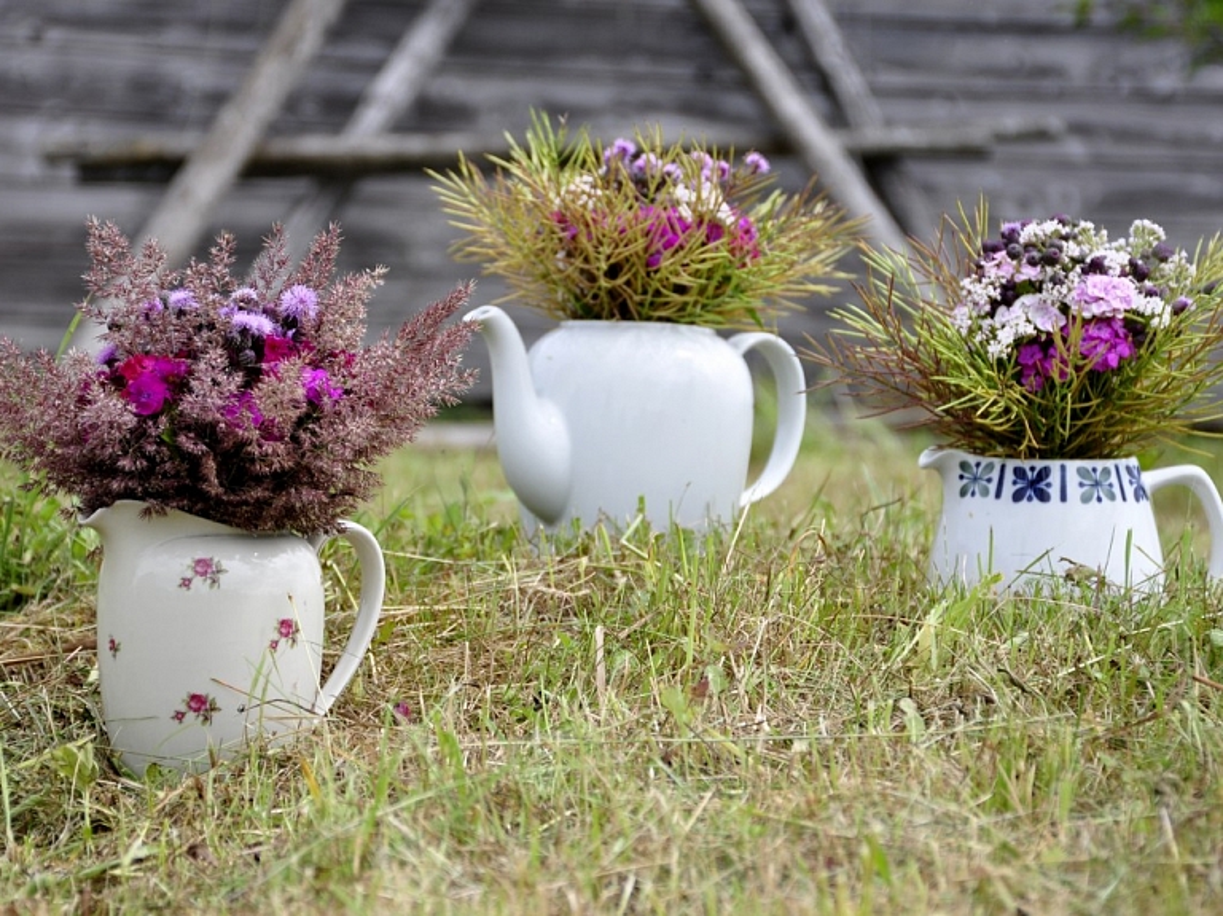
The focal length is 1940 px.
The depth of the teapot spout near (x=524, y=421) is 1.2 m.
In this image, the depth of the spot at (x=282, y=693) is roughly 1.0 m.
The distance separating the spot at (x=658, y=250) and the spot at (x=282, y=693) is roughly 0.4 m.
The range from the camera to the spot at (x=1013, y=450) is 1.2 m.
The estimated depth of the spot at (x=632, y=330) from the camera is 1.2 m.
